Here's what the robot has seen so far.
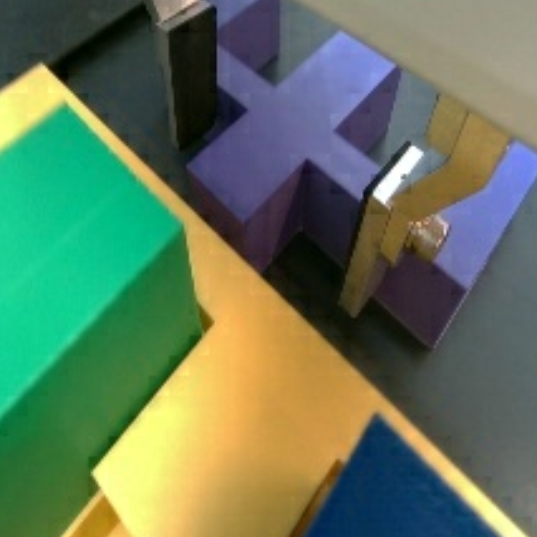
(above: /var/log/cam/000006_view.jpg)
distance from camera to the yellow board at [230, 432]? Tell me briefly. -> Roughly 3.0 inches from the viewpoint.
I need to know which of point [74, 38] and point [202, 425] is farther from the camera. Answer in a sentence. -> Point [74, 38] is deeper.
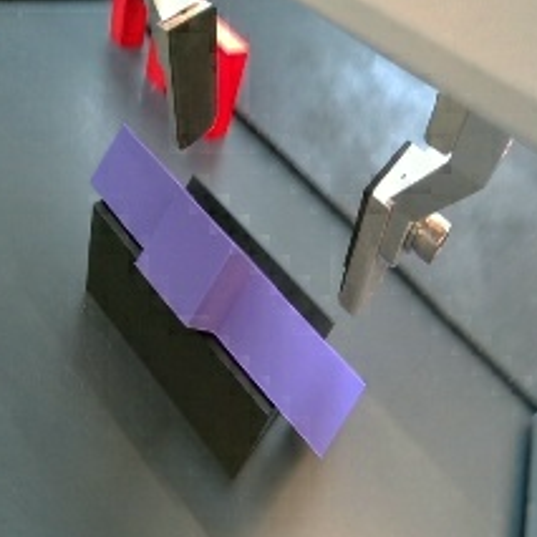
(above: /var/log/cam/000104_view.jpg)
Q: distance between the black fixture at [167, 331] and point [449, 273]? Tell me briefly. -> Just about 10.7 inches.
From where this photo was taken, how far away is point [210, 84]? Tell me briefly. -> 6.6 inches, roughly.
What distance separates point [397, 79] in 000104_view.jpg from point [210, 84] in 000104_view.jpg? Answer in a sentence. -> That's roughly 11.2 inches.
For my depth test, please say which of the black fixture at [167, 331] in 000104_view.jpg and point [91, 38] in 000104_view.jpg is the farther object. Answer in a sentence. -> That's point [91, 38] in 000104_view.jpg.
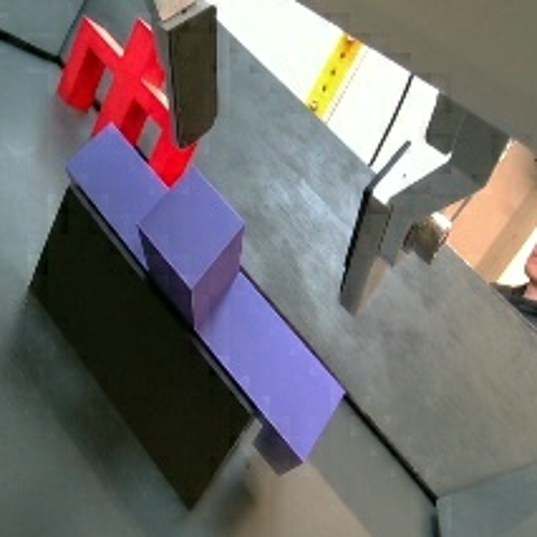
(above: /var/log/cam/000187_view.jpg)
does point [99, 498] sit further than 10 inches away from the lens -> no
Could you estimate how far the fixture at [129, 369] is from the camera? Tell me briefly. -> 7.1 inches.
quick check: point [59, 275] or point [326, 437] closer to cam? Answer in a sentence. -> Point [59, 275] is in front.
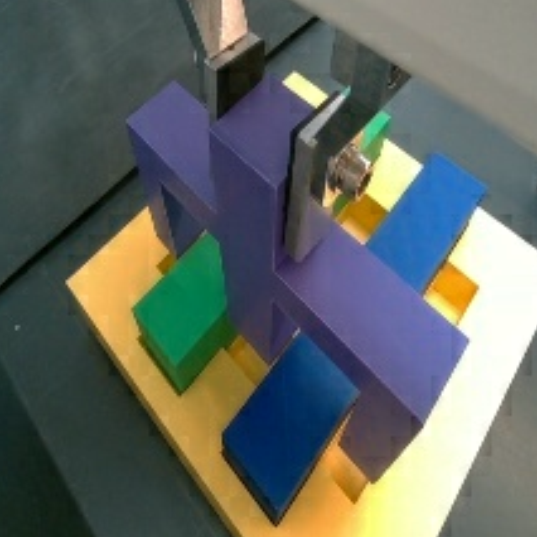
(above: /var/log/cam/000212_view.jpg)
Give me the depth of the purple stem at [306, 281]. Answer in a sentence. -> Its depth is about 5.8 inches.
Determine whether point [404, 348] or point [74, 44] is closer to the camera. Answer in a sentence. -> The nearer one is point [404, 348].
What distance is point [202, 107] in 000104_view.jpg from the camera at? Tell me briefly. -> 6.7 inches or so.
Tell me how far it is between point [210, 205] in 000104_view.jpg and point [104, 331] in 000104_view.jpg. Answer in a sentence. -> I'd say 3.6 inches.
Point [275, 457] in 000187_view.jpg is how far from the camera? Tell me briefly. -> 7.4 inches, roughly.
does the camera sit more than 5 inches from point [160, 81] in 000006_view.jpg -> yes
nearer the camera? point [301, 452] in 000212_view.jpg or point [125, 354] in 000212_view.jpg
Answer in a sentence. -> It's point [301, 452] in 000212_view.jpg.
